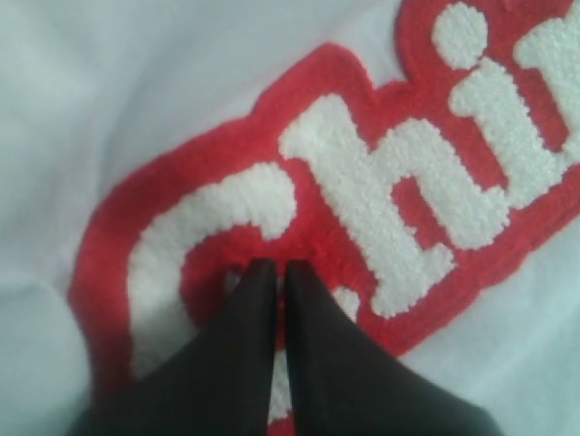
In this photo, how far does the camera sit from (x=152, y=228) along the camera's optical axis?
113mm

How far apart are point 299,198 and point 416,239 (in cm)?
3.5

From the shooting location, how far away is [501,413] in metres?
0.14

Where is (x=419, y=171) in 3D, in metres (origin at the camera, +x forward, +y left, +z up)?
(0.128, -0.034, 0.012)

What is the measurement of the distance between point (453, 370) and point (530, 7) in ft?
0.33

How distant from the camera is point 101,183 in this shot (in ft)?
0.36

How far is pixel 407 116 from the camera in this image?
0.13 metres

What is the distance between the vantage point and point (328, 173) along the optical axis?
0.399 feet

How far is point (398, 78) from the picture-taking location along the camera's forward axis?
0.411ft

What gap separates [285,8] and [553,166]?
0.09 metres

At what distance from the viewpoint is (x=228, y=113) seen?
116mm

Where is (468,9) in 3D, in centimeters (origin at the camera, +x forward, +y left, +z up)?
(12.6, -4.7, 5.5)

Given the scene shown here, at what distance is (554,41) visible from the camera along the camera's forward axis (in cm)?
13.3

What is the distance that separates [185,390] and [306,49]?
8.6 centimetres

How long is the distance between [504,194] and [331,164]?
5.0 centimetres

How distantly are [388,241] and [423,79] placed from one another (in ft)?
0.14

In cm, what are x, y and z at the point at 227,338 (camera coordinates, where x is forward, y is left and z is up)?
(8.4, 1.1, -2.1)

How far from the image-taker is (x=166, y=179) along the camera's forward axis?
0.11 metres
